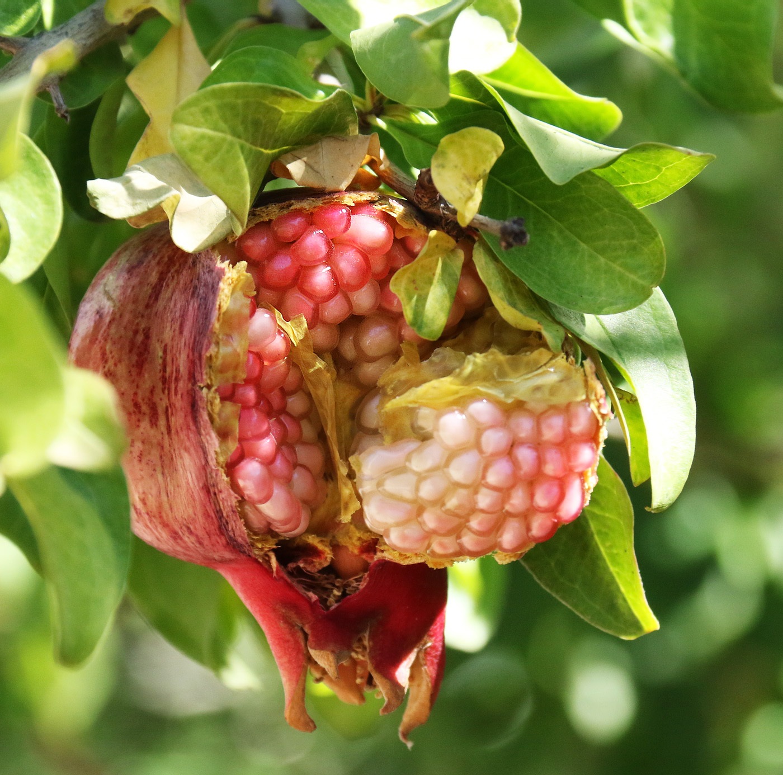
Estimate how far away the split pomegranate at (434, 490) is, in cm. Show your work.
Edge pixels: (121, 246), (521, 556)
Real span: about 8.0 cm
Apparent span = sqrt((521 - 121)^2 + (556 - 246)^2) = 506 px
Focal length: about 3510 px
Distance from the camera = focal length * real span / apparent span = 3510 * 8.0 / 506 = 55.5 cm
